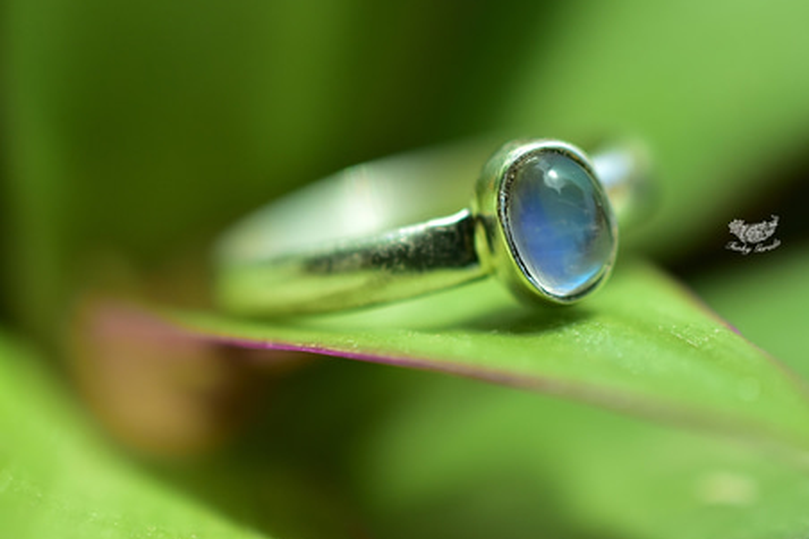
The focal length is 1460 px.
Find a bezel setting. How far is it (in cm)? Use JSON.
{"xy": [503, 228], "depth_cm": 6.7}
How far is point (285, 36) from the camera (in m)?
0.10
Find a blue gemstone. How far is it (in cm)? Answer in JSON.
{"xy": [559, 222], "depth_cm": 6.8}
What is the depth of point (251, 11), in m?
0.09
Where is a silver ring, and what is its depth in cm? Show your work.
Pixel: (430, 248)
Edge pixels: (215, 262), (645, 194)
Size in the image = sqrt((645 - 215)**2 + (262 - 194)**2) = 435 px
Physical size ~ 2.2 cm
Distance from the camera = focal length * physical size / size in the image = 1460 * 2.2 / 435 = 7.4 cm
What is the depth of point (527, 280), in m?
0.07
